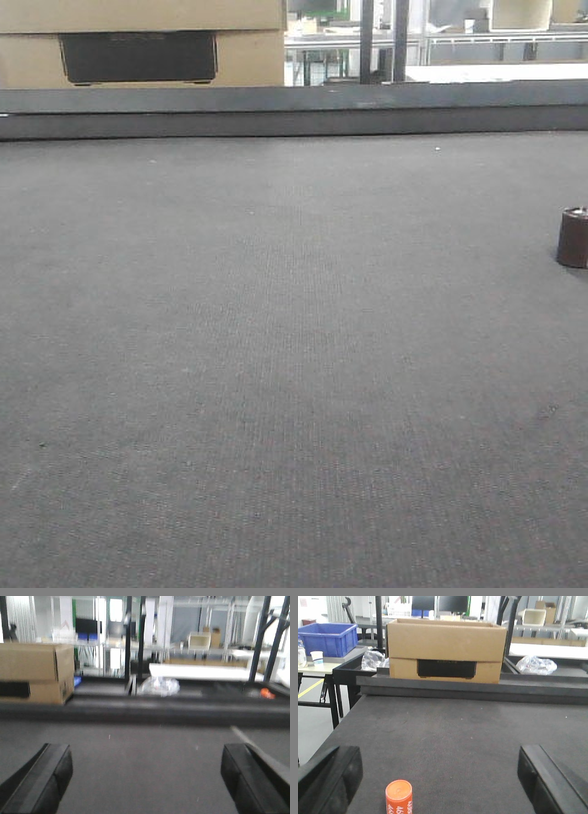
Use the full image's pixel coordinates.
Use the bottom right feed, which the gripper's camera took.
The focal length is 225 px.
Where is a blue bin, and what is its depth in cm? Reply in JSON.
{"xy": [328, 637], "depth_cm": 153.2}
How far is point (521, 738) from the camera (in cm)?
67.6
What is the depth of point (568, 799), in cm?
7.2
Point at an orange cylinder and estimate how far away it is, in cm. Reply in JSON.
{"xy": [398, 799], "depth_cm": 38.9}
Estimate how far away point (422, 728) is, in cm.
69.6
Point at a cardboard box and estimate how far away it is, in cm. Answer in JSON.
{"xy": [446, 650], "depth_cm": 92.7}
